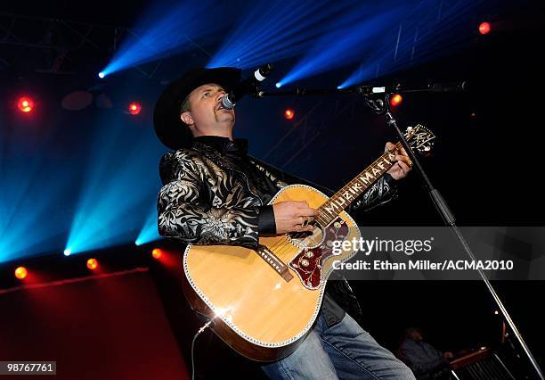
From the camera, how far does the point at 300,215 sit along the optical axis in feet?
8.49

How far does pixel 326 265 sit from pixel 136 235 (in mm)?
6428

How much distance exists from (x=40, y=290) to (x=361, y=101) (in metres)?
7.62

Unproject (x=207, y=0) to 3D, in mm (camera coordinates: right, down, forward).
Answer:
(-1058, -3101, 7469)

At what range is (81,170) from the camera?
7.77 meters

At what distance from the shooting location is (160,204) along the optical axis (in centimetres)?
259

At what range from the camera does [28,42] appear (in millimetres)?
7078

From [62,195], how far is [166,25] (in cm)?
331

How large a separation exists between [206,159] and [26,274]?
5640mm

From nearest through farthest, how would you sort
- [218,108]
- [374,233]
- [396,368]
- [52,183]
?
[396,368] < [218,108] < [52,183] < [374,233]

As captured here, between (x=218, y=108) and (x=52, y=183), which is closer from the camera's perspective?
(x=218, y=108)

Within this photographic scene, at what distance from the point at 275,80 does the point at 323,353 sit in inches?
298

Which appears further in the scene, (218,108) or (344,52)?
(344,52)

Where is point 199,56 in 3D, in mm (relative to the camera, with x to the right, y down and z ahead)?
(-1345, -2467, 8445)

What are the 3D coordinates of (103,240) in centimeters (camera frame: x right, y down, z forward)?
(-297, 89, 802)

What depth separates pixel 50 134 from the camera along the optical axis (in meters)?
7.54

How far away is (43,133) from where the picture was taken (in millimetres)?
7500

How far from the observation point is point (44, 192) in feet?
24.2

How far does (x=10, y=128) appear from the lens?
23.7ft

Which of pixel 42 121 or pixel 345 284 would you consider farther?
pixel 42 121

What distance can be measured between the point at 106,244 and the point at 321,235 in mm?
6219

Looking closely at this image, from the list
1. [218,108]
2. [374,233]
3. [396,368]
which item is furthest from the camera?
[374,233]

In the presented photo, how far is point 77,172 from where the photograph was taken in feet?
25.3
